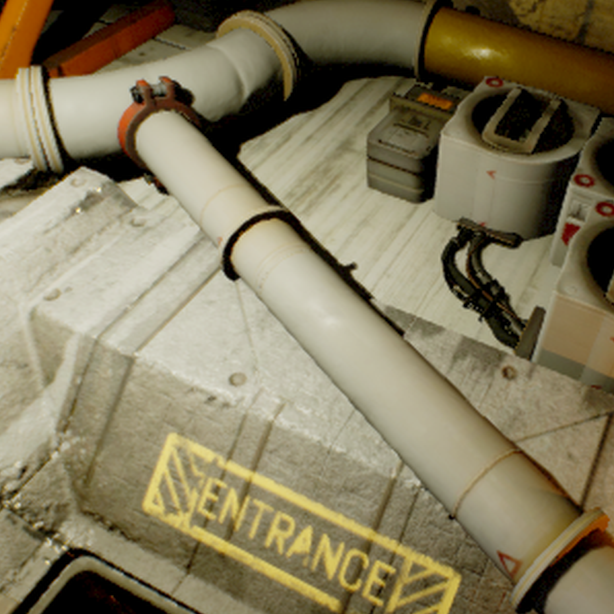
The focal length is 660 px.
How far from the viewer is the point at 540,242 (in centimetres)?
405

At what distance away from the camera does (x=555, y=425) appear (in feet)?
9.38

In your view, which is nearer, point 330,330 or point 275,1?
point 330,330

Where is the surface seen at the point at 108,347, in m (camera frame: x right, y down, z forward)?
(-0.90, 0.19, 3.40)

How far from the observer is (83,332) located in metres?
3.46

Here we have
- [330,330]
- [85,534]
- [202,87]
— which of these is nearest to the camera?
[330,330]

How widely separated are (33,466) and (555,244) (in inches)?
118

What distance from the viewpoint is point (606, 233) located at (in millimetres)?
3229

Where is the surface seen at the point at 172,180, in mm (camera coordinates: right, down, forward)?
(-699, -702, 3863)

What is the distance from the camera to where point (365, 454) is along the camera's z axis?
2.87 metres

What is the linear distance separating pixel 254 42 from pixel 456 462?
3.28 metres

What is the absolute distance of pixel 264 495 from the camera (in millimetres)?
3032

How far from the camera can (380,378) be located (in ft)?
8.96

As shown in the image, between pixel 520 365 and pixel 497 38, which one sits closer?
pixel 520 365

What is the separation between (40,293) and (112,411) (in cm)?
74

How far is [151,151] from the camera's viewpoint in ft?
13.2

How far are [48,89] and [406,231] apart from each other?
7.23ft

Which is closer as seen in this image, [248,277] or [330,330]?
[330,330]

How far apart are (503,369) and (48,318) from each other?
88.1 inches

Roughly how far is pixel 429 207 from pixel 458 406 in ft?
6.81

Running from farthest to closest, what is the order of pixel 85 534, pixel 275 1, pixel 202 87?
pixel 275 1, pixel 202 87, pixel 85 534

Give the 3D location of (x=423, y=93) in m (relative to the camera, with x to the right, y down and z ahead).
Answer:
(0.84, -1.50, 4.55)

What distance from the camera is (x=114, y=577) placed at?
3316 mm
